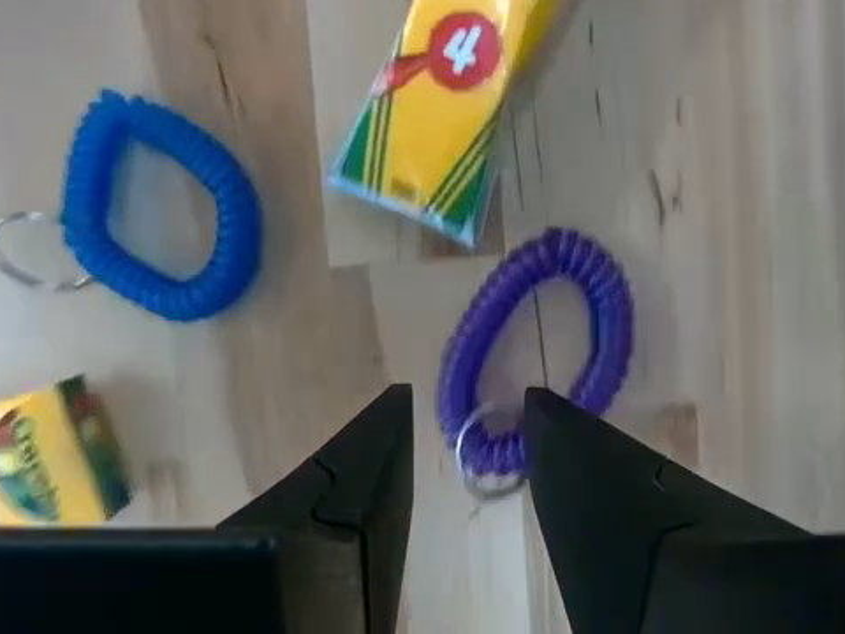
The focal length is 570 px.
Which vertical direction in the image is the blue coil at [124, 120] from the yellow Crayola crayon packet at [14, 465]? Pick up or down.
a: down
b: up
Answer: b: up
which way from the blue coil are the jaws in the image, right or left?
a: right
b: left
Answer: a: right
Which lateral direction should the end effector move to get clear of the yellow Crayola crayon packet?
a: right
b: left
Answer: a: right
